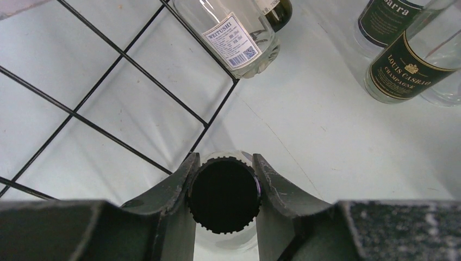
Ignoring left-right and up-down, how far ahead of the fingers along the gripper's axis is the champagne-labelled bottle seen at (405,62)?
about 16.9cm
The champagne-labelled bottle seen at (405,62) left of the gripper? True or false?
false
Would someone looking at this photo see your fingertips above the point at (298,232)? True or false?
true
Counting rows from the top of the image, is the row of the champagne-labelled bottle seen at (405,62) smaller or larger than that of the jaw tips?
smaller
